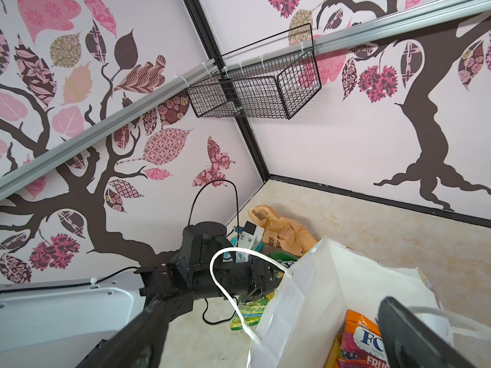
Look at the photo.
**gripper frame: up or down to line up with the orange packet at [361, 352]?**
down

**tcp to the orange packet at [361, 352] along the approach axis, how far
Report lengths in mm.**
145

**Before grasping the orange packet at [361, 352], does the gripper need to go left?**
nope

